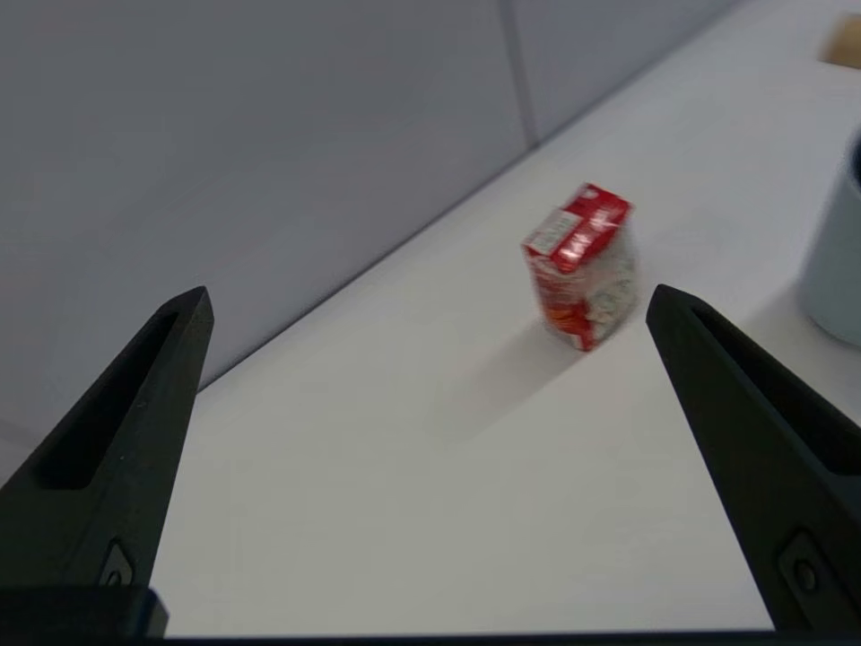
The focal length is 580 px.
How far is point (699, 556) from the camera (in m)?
0.276
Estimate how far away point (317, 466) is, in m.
0.371
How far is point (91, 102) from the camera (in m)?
0.262
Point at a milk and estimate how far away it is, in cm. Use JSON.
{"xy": [583, 266], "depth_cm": 27.8}
